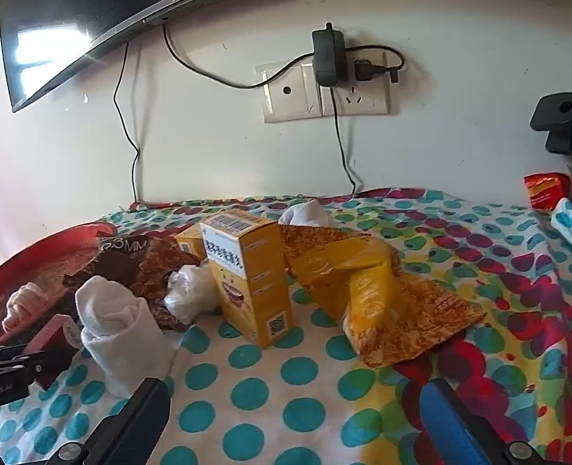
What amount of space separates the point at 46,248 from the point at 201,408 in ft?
1.587

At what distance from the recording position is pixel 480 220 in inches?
13.62

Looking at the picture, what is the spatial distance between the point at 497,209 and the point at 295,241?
0.989ft

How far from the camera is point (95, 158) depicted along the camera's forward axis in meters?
0.599

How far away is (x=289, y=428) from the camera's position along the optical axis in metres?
0.158

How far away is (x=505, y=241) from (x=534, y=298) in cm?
10.9

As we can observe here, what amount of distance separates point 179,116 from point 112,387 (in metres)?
0.431

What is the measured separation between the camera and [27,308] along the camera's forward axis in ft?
0.964

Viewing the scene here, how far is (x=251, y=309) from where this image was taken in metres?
0.208

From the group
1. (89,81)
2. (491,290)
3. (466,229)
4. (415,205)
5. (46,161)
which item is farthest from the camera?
(46,161)

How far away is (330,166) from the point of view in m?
0.459

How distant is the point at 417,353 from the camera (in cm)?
17.4

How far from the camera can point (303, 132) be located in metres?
0.449

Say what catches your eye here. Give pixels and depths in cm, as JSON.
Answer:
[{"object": "yellow box", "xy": [250, 280], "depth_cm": 19.8}, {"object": "yellow snack bag", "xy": [371, 295], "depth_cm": 18.0}, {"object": "red box", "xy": [53, 336], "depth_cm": 20.0}]

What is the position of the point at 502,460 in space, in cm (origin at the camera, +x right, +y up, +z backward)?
(5.3, -5.2, -5.2)

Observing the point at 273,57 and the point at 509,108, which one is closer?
the point at 509,108

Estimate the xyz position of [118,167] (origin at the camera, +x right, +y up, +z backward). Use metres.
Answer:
(-0.328, 0.140, -0.589)

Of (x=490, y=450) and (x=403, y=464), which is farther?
(x=403, y=464)
